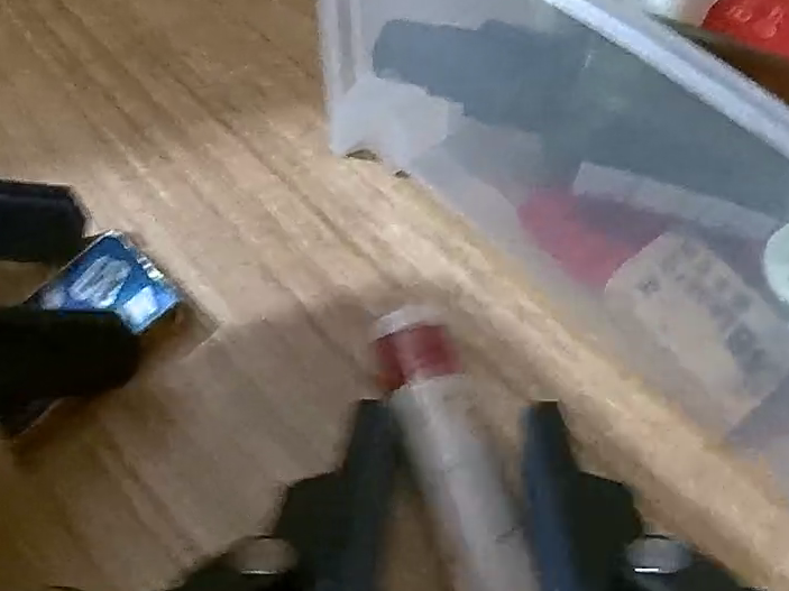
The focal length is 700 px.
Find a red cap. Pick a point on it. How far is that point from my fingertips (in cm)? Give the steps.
Where the fingertips would meet: at (455, 447), depth ≈ 12.9 cm
Red cap: at (422, 351), depth ≈ 12.6 cm
Ahead = object depth − fingertip depth = 12.6 − 12.9 = -0.3 cm
Right of the fingertips ≈ -0.6 cm
Down from the fingertips ≈ -1.9 cm
Total distance = √(ahead² + right² + down²) = √((-0.3)² + (-0.6)² + (-1.9)²) = 2.0 cm
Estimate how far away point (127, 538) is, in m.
0.113
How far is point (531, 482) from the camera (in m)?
0.101
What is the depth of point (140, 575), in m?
0.110
